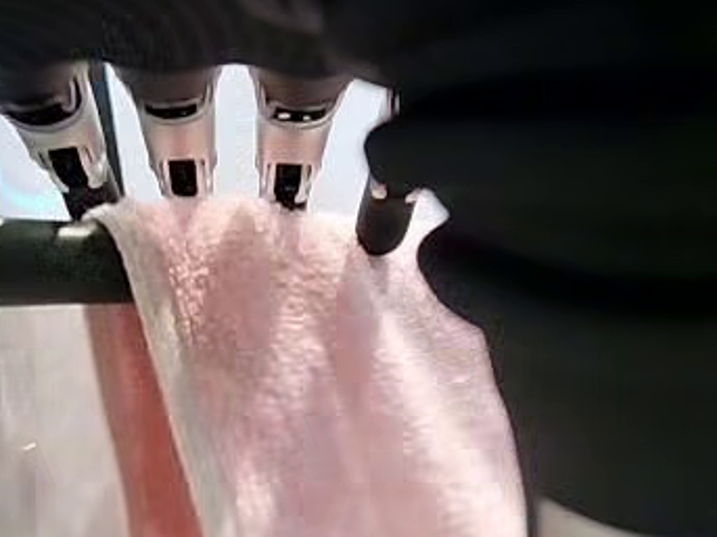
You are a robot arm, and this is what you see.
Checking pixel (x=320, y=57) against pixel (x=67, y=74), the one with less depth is pixel (x=320, y=57).
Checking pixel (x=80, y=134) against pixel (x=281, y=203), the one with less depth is pixel (x=80, y=134).
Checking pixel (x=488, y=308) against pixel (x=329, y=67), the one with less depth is pixel (x=488, y=308).
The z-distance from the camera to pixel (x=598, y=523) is 2.6 inches.
